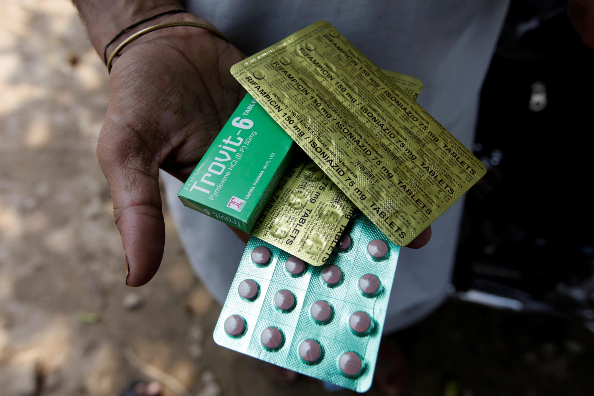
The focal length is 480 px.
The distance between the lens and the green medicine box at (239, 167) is 25 centimetres.
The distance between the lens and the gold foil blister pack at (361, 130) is 26 centimetres.
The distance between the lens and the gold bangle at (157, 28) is 28 centimetres.
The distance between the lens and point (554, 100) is 33 centimetres.
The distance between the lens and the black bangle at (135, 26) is 29 centimetres.
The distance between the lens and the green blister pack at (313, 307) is 24 centimetres.
